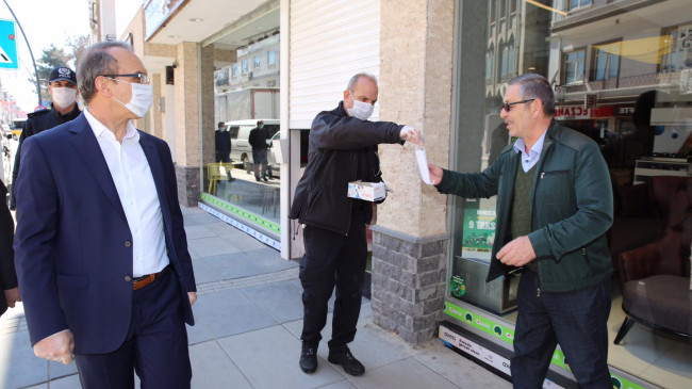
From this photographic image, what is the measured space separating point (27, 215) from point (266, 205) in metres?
6.18

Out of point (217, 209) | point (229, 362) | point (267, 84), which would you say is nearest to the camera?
point (229, 362)

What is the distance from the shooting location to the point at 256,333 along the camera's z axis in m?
4.07

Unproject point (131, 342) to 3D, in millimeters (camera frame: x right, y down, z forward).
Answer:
(-950, 656, 1992)

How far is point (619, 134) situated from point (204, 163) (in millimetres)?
8339

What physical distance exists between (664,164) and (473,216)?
2.90 metres

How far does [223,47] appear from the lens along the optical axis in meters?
9.54

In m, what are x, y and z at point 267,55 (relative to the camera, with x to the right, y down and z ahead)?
(-1.31, -2.32, 7.54)

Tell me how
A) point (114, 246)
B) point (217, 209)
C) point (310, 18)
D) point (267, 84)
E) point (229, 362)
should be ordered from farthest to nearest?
point (217, 209)
point (267, 84)
point (310, 18)
point (229, 362)
point (114, 246)

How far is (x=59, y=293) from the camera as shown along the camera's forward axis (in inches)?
72.2

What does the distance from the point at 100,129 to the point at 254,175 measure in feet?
22.5

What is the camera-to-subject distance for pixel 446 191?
9.45ft

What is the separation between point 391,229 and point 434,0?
1.89 meters

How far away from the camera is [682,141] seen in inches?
210

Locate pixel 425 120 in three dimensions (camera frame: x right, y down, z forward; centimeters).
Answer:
(63, -59, 358)

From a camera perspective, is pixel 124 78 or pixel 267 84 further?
pixel 267 84

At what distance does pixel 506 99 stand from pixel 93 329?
223 centimetres

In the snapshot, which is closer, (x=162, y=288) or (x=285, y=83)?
(x=162, y=288)

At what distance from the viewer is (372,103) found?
10.0ft

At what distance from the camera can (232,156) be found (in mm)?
9984

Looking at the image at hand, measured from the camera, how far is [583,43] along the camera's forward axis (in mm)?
5637

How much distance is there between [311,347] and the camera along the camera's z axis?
339cm
